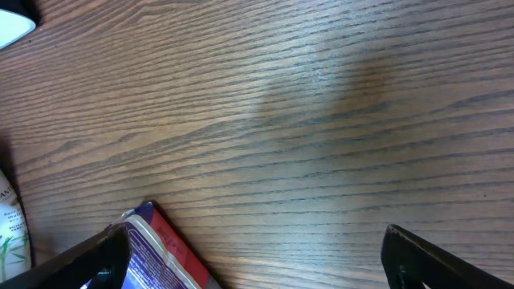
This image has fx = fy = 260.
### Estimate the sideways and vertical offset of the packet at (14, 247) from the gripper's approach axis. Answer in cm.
left 28.2, then down 16.6

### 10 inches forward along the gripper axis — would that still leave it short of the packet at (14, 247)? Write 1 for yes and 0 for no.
0

